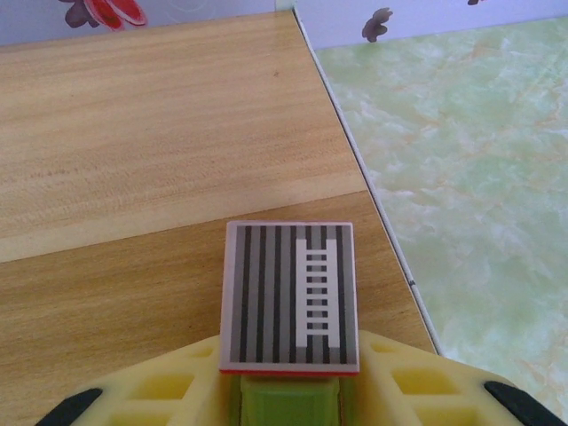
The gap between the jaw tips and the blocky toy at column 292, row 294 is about 33 millimeters.
